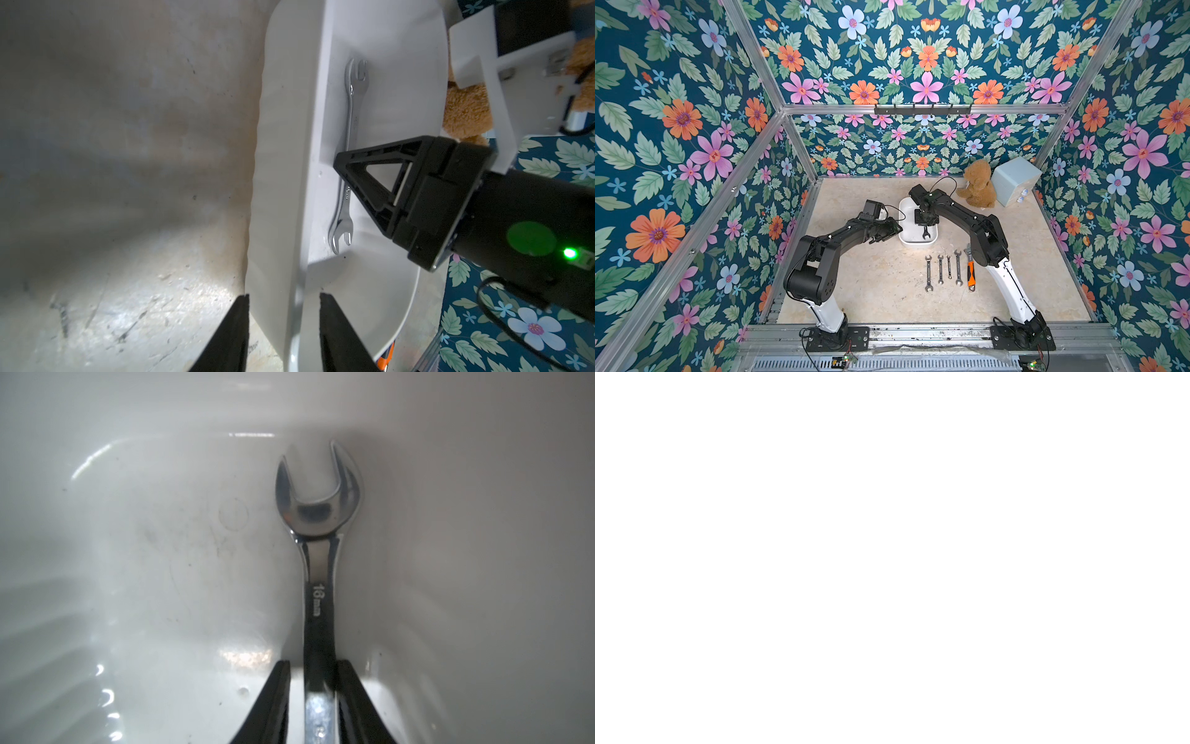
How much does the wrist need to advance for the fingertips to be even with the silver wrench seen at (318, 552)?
Approximately 8 mm.
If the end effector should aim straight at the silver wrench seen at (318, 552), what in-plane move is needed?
The move is 6 mm right and 54 mm up.
